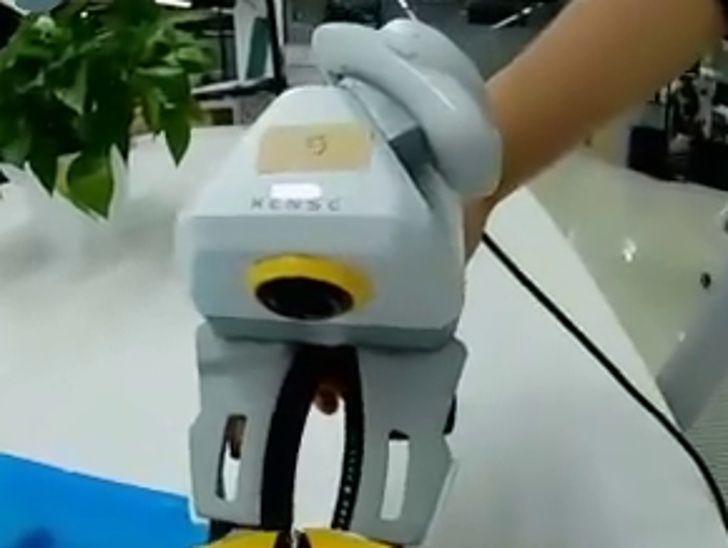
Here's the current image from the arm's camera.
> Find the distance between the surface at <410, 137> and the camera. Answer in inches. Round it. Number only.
5
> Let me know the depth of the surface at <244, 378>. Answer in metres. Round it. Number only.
0.16
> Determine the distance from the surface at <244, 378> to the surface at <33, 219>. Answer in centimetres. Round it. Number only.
79
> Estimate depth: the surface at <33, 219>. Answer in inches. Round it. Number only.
30
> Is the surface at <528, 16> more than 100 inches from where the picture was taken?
yep
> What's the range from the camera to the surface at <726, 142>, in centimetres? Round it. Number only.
446
